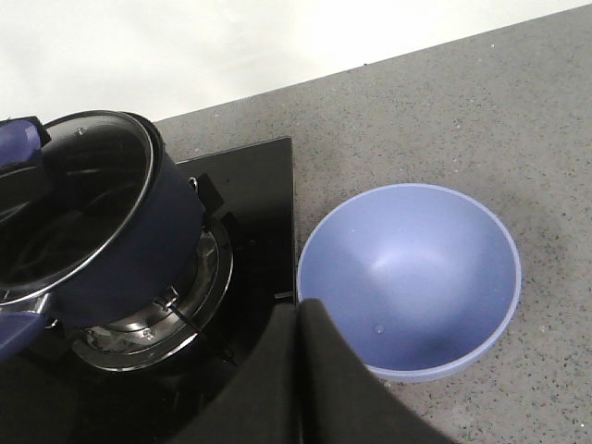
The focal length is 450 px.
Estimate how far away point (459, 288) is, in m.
0.34
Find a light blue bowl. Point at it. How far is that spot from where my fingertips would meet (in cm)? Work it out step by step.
Where the fingertips would meet: at (302, 335), depth ~ 11.7 cm
Light blue bowl: at (412, 265), depth ~ 37.1 cm
Ahead = object depth - fingertip depth = 37.1 - 11.7 = 25.4 cm
Right of the fingertips ~ 9.1 cm
Down from the fingertips ~ 1.2 cm
Distance = sqrt(ahead**2 + right**2 + down**2) = sqrt(25.4**2 + 9.1**2 + 1.2**2) = 27.0 cm
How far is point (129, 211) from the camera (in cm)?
31.4
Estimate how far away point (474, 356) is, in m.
0.26
